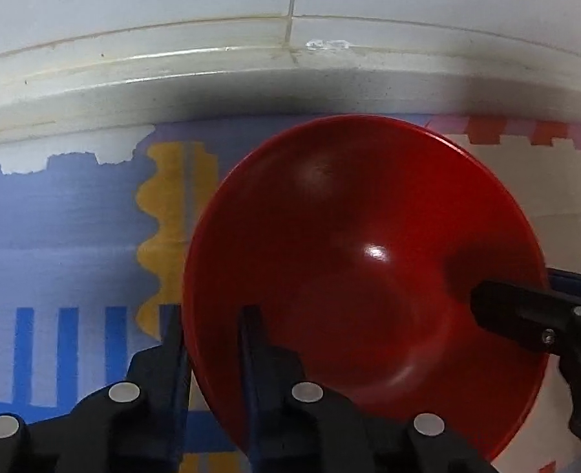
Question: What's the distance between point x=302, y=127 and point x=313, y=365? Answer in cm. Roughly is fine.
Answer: 8 cm

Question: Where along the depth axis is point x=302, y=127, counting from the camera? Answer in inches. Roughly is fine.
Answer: 5 in

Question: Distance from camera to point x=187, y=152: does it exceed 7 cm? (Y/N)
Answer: Y

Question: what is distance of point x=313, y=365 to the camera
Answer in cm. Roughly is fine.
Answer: 14 cm

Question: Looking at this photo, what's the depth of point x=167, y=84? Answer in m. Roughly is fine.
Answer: 0.15 m

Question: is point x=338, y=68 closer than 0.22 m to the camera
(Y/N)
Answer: Y

